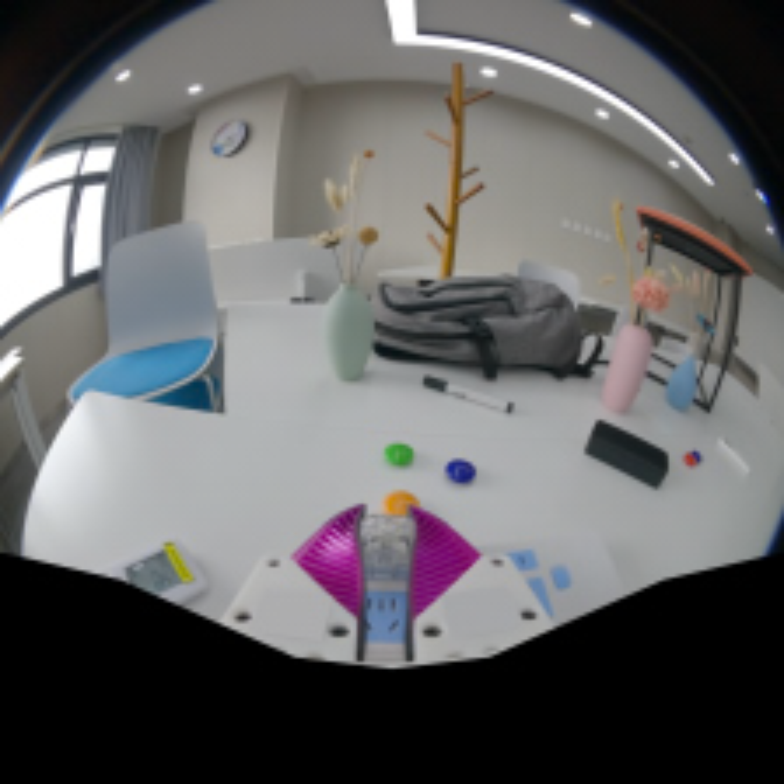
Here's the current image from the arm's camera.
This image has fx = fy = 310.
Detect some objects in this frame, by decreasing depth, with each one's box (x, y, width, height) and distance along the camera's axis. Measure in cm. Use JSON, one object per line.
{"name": "blue and white chair", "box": [518, 262, 63, 46], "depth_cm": 134.9}
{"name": "blue and white chair", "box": [66, 224, 151, 186], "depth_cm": 69.4}
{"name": "gray backpack", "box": [374, 276, 228, 102], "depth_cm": 49.9}
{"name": "green vase", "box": [326, 284, 48, 98], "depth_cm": 42.4}
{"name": "pink vase", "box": [602, 326, 49, 87], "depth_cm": 40.2}
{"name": "green ball", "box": [385, 444, 28, 22], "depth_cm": 31.1}
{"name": "black rectangular case", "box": [584, 420, 84, 66], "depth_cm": 30.7}
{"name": "blue ball", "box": [444, 458, 32, 25], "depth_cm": 29.2}
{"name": "orange ball", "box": [385, 490, 35, 24], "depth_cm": 24.8}

